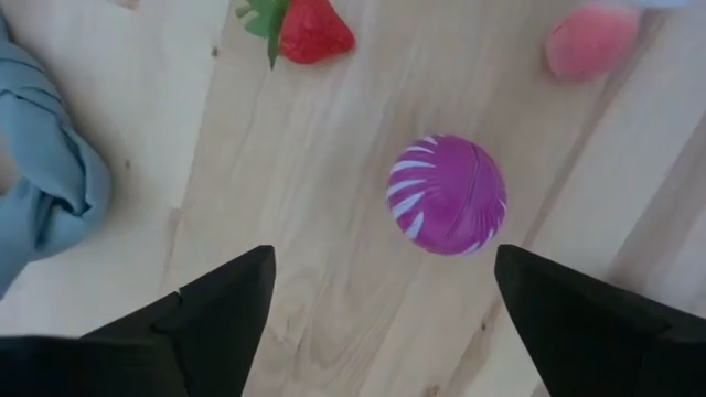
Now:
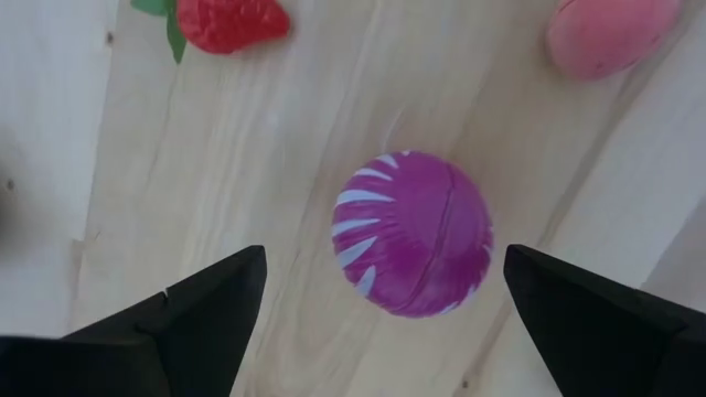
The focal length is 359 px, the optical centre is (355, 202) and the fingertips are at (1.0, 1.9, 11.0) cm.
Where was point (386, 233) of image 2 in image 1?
[430, 190]
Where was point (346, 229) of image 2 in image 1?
[401, 188]
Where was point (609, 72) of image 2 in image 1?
[590, 78]
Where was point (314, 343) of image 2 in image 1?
[362, 291]
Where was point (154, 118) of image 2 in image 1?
[245, 113]
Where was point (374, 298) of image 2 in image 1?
[419, 240]
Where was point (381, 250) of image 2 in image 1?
[426, 202]
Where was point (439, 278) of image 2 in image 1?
[468, 222]
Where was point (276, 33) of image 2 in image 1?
[345, 49]
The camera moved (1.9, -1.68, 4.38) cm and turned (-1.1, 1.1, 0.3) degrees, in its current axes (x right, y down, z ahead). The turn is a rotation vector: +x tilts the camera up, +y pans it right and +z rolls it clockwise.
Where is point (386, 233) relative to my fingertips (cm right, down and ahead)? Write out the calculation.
Same point in image 1: (430, 190)
Lens distortion: small
Corrected for the turn = (430, 190) rotated by (1.1, -1.1, -0.3) degrees = (423, 183)
Parallax in y = 183 - 233 = -50 px
Pixels from centre = 183 - 202 = -19 px
Depth = (focal length * move down - pixels from centre * move ahead) / parallax = (359 * (-1.68) - (-19) * 4.38) / (-50) = (-603.12 - (-83.22)) / (-50) = -519.9 / (-50) = 10.4 cm
Right of the camera = (x - centre x) * depth / focal length = (386 - 355) * 10.4 / 359 = 0.9 cm
Down from the camera = (y - centre y) * depth / focal length = (233 - 202) * 10.4 / 359 = 0.9 cm
Offset = (right, down, depth) - fingertips = (0.9, 0.9, 10.4) - (1.0, 1.9, 11.0) = (-0.1, -1.0, -0.6) cm
Would the fingertips close on that exact spot? maybe
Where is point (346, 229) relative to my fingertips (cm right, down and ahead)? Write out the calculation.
Same point in image 1: (401, 188)
Lens distortion: small
Corrected for the turn = (401, 188) rotated by (1.1, -1.1, -0.3) degrees = (394, 181)
Parallax in x = 394 - 346 = 48 px
Pixels from centre = 394 - 355 = 39 px
Depth = (focal length * move right - pixels from centre * move ahead) / parallax = (359 * 1.9 - 39 * 4.38) / 48 = (682.1 - 170.82) / 48 = 511.28 / 48 = 10.7 cm
Right of the camera = (x - centre x) * depth / focal length = (346 - 355) * 10.7 / 359 = -0.3 cm
Down from the camera = (y - centre y) * depth / focal length = (229 - 202) * 10.7 / 359 = 0.8 cm
Offset = (right, down, depth) - fingertips = (-0.3, 0.8, 10.7) - (1.0, 1.9, 11.0) = (-1.3, -1.1, -0.3) cm
Would the fingertips close on that exact spot? maybe
